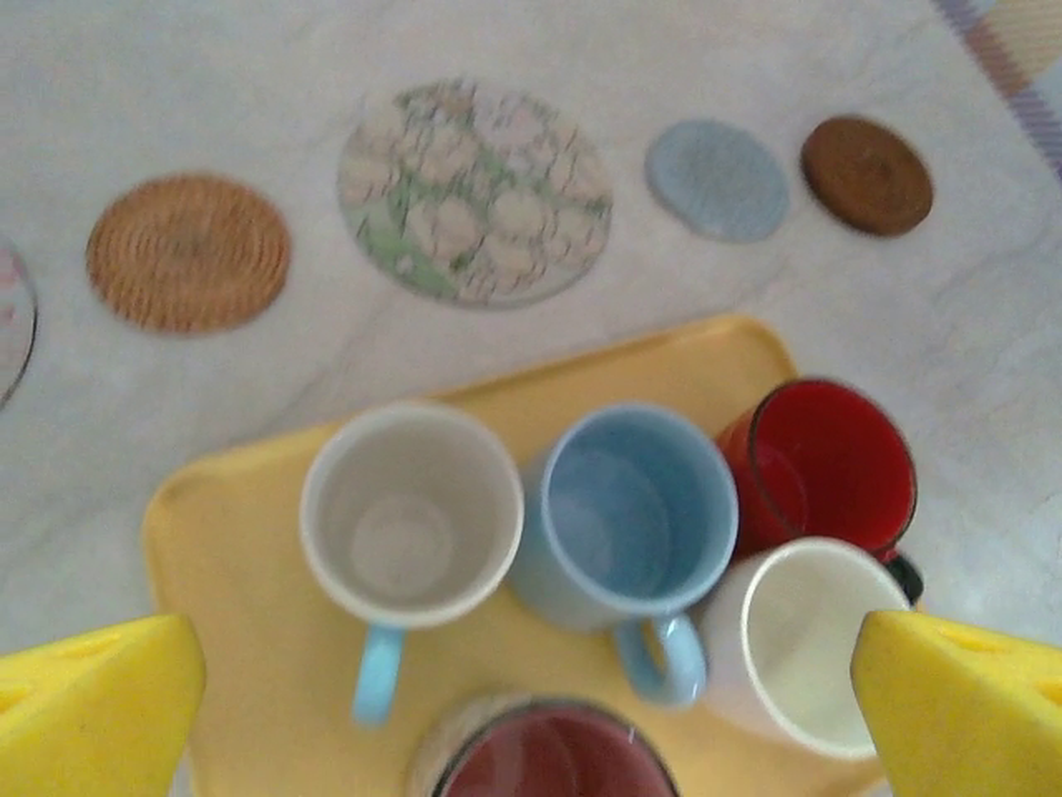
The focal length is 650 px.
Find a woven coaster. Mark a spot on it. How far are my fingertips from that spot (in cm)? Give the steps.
Where the fingertips would meet: pixel (527, 647), depth: about 9.3 cm
Woven coaster: pixel (189, 253), depth: about 36.9 cm
Ahead = object depth - fingertip depth = 36.9 - 9.3 = 27.6 cm
Right of the fingertips: about -19.0 cm
Down from the fingertips: about -11.9 cm
Total distance = sqrt(ahead^2 + right^2 + down^2) = sqrt(27.6^2 + (-19.0)^2 + (-11.9)^2) = 35.6 cm
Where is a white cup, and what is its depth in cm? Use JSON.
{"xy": [784, 615], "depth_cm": 33.2}
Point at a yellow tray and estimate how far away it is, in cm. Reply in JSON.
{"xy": [274, 734], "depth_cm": 29.3}
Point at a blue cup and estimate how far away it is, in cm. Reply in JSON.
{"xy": [633, 498], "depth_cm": 36.3}
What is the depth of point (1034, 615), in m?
0.399
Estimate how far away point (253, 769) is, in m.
0.286
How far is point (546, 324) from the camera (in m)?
0.404
